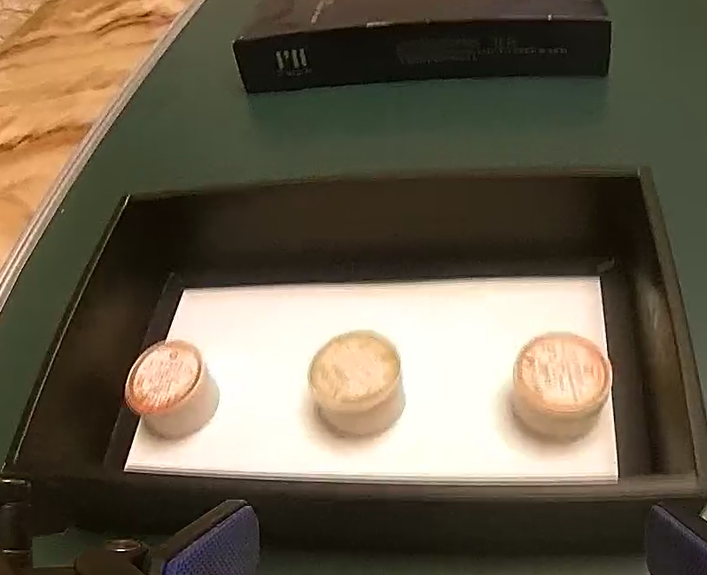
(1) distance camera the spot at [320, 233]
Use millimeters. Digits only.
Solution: 341
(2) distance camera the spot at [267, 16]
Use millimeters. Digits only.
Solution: 495
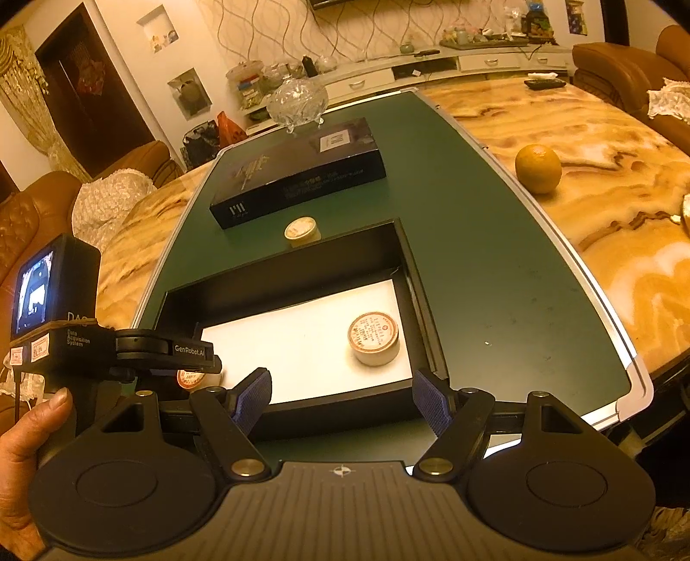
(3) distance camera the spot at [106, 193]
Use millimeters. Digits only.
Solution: 1210
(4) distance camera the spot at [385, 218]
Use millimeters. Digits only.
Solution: 389
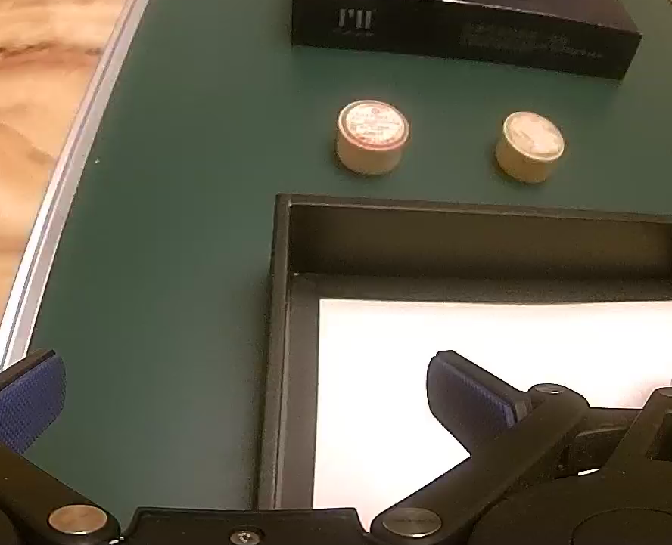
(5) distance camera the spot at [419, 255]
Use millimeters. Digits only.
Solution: 276
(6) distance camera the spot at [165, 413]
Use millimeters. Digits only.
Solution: 246
